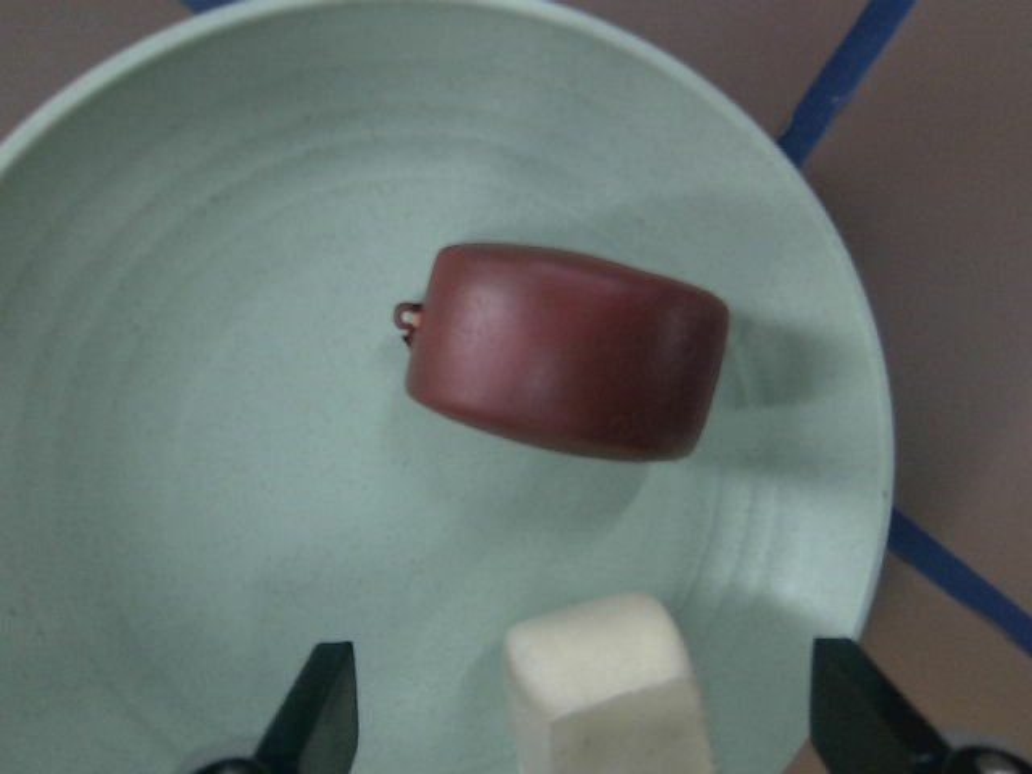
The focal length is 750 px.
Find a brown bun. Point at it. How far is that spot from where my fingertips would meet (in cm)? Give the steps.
Where the fingertips would meet: at (578, 657), depth ≈ 16.0 cm
Brown bun: at (565, 350), depth ≈ 12.9 cm
Forward = object depth − fingertip depth = 12.9 − 16.0 = -3.1 cm
Right of the fingertips ≈ -0.5 cm
Down from the fingertips ≈ -6.5 cm
Straight-line distance = √(forward² + right² + down²) = √((-3.1)² + (-0.5)² + (-6.5)²) = 7.2 cm
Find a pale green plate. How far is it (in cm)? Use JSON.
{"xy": [179, 484], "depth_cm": 15.1}
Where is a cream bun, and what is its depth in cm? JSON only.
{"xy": [610, 684], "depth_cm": 13.9}
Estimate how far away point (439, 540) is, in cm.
16.6
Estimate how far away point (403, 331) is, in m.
0.157
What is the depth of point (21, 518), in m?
0.140
